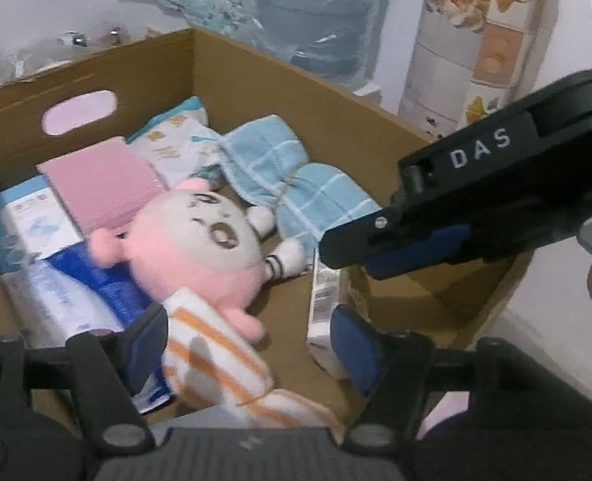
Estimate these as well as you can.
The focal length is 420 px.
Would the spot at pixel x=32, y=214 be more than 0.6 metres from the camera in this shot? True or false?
False
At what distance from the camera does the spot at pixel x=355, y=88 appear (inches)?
33.9 inches
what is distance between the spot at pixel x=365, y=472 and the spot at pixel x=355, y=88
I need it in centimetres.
89.2 centimetres
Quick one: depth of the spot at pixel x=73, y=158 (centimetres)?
34.1 centimetres
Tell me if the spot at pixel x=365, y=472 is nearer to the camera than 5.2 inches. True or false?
True
